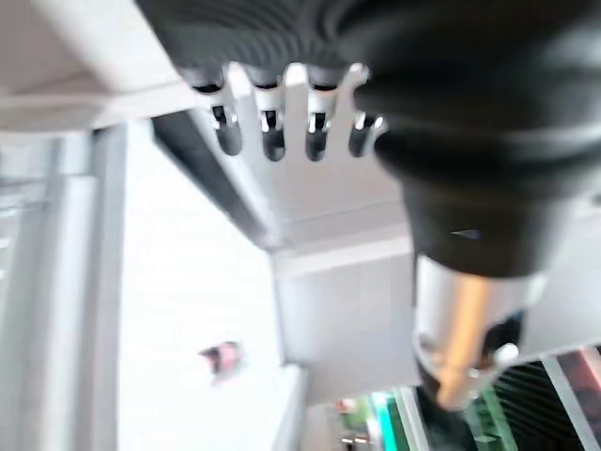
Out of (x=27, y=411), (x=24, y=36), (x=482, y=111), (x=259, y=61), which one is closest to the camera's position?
(x=482, y=111)

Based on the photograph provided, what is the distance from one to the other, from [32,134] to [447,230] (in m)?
0.25

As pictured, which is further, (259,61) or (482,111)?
(259,61)

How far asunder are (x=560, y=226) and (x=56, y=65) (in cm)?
23.8

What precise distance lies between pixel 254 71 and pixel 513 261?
11.3 cm

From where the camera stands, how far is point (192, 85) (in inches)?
4.42

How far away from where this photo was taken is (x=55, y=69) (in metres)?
0.16

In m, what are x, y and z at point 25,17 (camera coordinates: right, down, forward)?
(-0.137, -0.110, 0.138)

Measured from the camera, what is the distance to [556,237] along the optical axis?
6.9 centimetres

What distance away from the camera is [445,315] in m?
0.10

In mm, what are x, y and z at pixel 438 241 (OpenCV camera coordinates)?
(36, 0, 80)

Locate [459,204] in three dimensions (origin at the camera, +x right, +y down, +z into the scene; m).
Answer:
(0.035, -0.009, 0.067)

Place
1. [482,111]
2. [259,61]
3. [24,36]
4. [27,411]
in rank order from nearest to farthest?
[482,111] → [259,61] → [24,36] → [27,411]

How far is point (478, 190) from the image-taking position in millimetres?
63

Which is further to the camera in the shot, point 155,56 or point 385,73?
point 155,56

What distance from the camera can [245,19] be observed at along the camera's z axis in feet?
0.21

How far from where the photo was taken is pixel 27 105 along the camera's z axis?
17.9 cm

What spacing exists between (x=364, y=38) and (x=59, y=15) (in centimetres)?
17.0

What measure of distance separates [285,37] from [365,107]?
0.93 inches

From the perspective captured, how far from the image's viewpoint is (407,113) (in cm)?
6.0

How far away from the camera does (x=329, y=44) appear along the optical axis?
2.51 inches

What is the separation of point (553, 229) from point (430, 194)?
28 mm

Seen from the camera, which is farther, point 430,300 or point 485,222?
point 430,300
